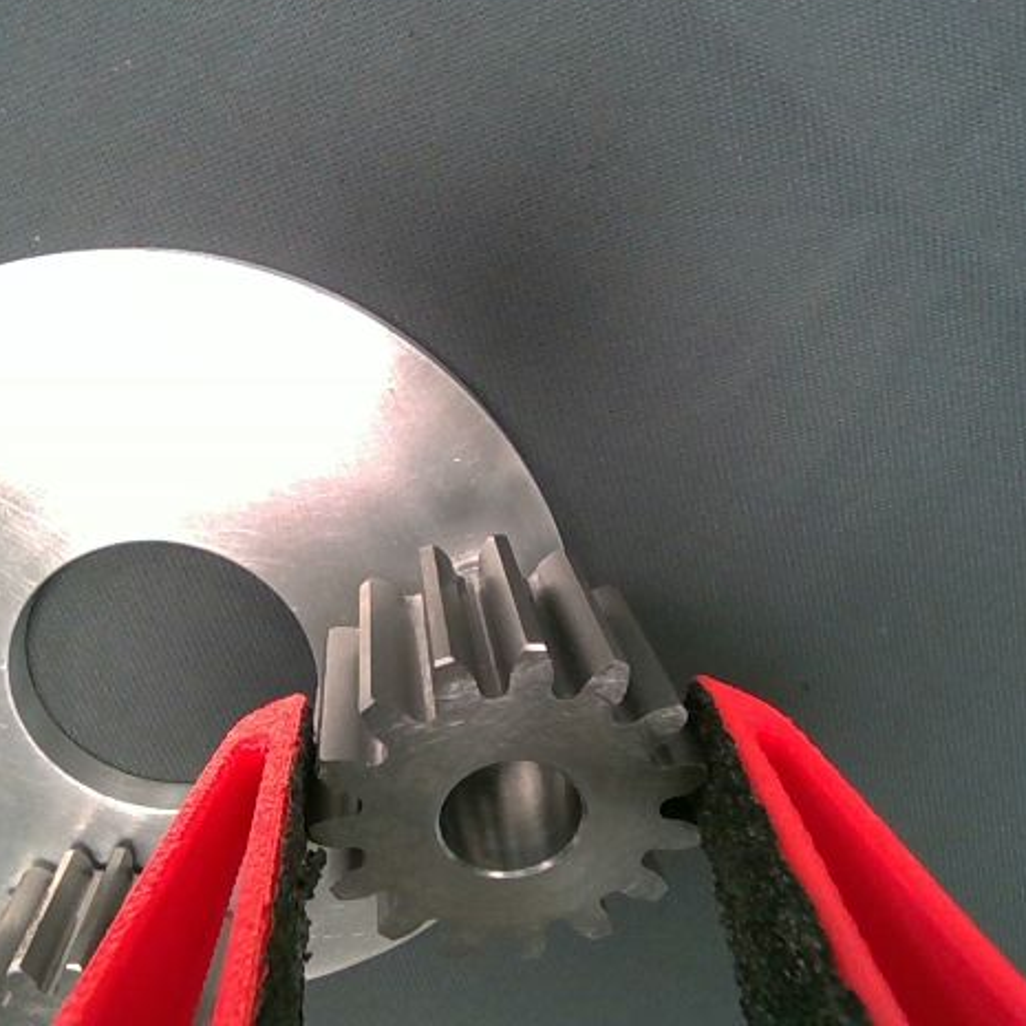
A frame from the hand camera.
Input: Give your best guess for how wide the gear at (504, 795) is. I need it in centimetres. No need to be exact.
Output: 4
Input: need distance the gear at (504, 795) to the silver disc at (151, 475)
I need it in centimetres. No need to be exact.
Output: 7
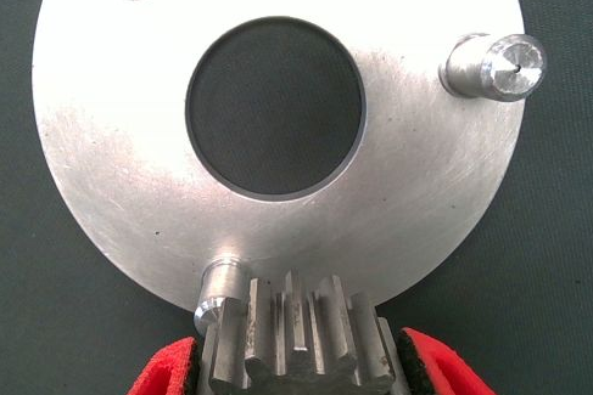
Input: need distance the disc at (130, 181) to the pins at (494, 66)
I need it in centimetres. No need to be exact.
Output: 10
